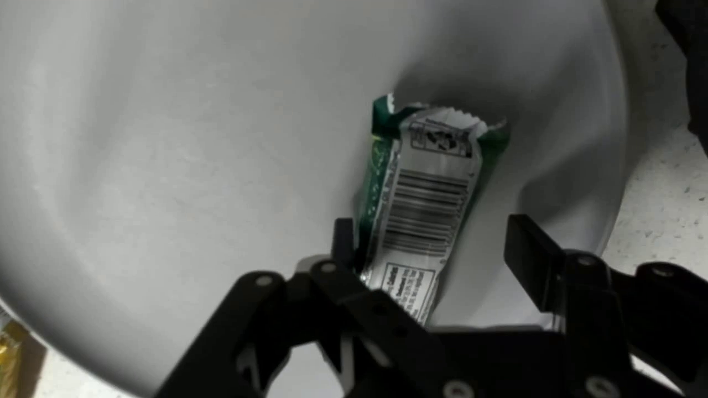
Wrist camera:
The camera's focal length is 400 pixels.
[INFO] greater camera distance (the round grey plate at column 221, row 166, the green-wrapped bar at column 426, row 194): round grey plate
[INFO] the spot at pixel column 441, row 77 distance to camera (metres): 0.150
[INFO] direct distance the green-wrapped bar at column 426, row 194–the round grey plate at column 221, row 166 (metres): 0.084
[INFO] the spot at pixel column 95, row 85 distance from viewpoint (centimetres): 15.1
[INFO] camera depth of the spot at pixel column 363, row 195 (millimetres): 158
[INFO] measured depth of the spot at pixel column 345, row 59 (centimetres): 14.7
